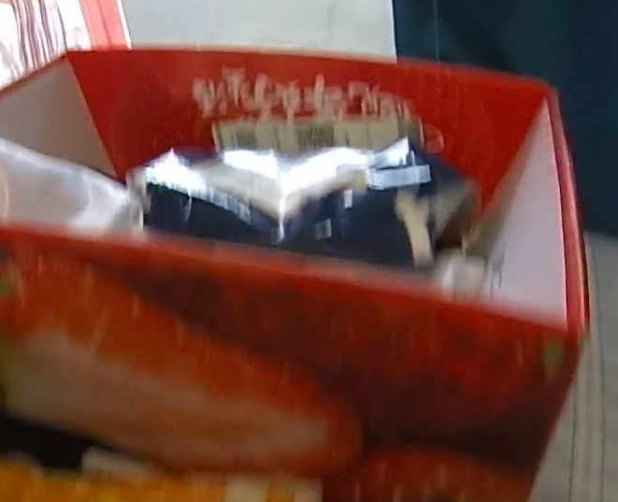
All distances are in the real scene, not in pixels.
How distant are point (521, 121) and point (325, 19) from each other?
5.775ft

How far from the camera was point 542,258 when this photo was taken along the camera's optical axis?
24.2cm

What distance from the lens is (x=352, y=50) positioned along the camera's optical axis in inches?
81.36

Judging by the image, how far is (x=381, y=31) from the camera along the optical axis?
6.696 ft

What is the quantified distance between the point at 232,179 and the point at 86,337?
11.1 cm

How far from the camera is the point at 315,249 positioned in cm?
28.7

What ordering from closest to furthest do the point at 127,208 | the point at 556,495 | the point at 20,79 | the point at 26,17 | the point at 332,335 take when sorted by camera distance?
the point at 332,335 < the point at 556,495 < the point at 127,208 < the point at 20,79 < the point at 26,17

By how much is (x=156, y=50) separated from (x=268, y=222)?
7.42 inches

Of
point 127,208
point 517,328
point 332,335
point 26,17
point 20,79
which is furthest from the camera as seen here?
point 26,17

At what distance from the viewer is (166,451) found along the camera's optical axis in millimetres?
259

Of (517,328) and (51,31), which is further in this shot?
(51,31)

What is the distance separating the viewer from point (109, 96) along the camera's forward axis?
0.444 meters

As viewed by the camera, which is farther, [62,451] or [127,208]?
[127,208]

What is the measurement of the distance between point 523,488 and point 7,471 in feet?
0.577

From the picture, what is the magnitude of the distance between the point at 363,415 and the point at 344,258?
0.084m

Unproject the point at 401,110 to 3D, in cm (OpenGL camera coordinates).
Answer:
(5.5, 8.1, -39.7)

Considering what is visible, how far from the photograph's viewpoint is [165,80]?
0.429 metres

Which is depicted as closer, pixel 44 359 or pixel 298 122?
pixel 44 359

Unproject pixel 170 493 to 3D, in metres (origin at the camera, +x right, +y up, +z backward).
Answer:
(-0.042, -0.074, -0.203)

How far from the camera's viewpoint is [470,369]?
19.6 centimetres

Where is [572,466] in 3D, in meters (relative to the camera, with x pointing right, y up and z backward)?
(0.130, -0.093, -0.306)

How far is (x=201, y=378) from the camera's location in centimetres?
23.1

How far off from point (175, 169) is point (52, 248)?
111mm
